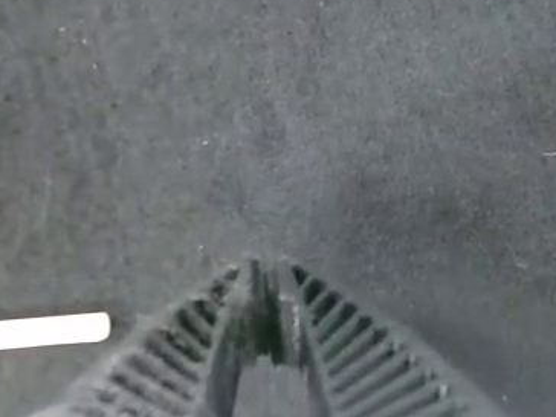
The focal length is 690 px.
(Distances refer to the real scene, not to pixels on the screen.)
> How far are the spot at (139,48) and the spot at (381,151) from each other? Tell me briefly.
roughly 6.1 cm
> Determine the distance from the spot at (384,379) to the spot at (153,225). Tell me briefly.
Around 7.6 cm.
> What's the distance to the spot at (11,342) from the camera position? Tell me briefly.
I'd say 15.6 cm.
> From the spot at (411,129), how far is the spot at (11,342)? Tell me briefly.
It comes to 10.0 cm.
> Estimate how far from the lens the spot at (541,310) is. Tell me briefly.
Approximately 15.3 cm.
> Estimate the camera's range to the spot at (411,129). Tell me briefly.
The depth is 15.7 cm.
> depth of the spot at (139,48)
Tell me briefly.
About 16.1 cm.
